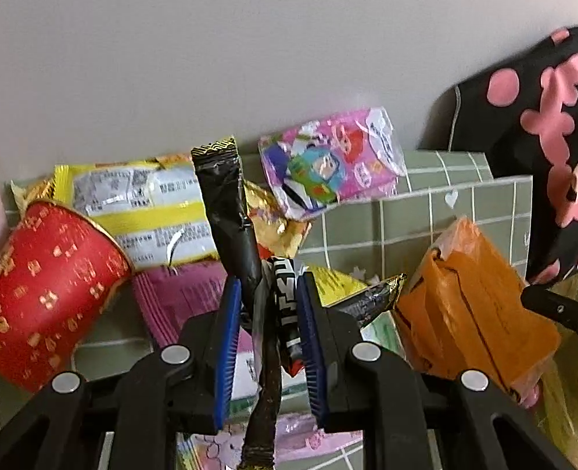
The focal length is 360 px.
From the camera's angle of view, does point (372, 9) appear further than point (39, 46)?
Yes

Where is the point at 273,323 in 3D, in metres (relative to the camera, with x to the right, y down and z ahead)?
(-0.005, 0.030, 0.120)

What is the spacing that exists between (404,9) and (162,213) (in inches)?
8.47

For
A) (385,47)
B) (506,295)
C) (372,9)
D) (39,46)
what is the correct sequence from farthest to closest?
(506,295)
(385,47)
(372,9)
(39,46)

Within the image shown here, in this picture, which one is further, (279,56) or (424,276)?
(424,276)

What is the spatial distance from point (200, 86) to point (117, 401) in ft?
0.635

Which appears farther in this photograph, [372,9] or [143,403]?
[372,9]

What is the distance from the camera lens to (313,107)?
0.256 m

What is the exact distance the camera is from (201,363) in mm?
78

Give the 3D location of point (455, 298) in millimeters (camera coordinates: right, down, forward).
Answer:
(125, 50, 246)

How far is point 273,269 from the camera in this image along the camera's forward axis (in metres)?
0.130

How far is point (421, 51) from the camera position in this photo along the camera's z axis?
24.5cm

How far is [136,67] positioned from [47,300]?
139 millimetres

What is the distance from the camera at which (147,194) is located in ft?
0.640

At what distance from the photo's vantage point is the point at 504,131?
12.83 inches

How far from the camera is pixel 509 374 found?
0.218 meters

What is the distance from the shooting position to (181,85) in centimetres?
20.1

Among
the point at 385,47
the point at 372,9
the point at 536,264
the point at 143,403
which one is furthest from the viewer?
the point at 536,264

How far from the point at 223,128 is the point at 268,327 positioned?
0.549ft

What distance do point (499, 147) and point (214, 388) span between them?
0.387 metres

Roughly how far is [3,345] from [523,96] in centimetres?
44.7

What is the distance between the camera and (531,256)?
366 mm

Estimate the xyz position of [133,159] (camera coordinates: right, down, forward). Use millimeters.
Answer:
(-110, -52, 232)
